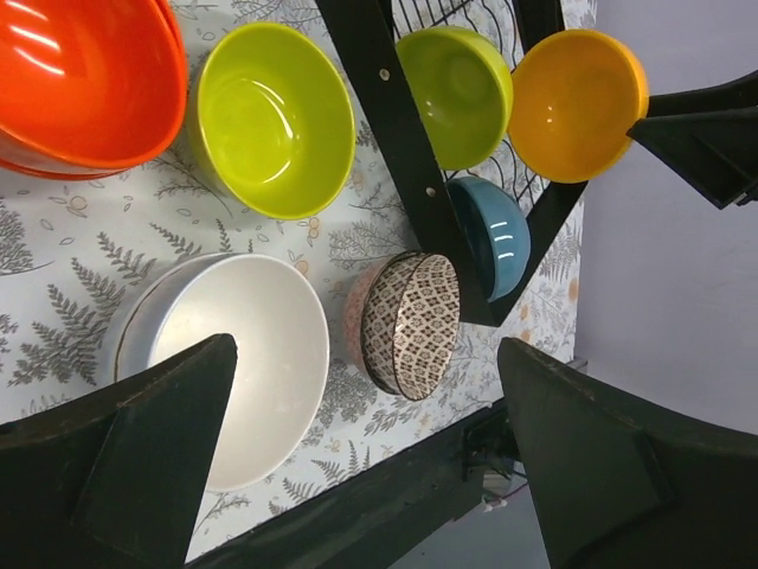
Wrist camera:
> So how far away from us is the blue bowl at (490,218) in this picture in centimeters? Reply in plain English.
It's roughly 36.7 cm from the lens.
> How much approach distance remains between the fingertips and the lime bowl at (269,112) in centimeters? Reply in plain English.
About 21.0 cm, forward only.
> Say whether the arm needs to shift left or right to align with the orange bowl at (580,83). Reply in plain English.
Right.
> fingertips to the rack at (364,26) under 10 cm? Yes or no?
No.
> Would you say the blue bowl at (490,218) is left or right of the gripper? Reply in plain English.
The blue bowl at (490,218)? right.
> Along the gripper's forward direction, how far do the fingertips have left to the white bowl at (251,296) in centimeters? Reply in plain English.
8.2 cm along the approach axis.
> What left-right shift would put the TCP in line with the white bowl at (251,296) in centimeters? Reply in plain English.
Best guess: 6.6 cm left.
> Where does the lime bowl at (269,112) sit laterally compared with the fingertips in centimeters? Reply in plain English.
For the lime bowl at (269,112): 6.8 cm left.
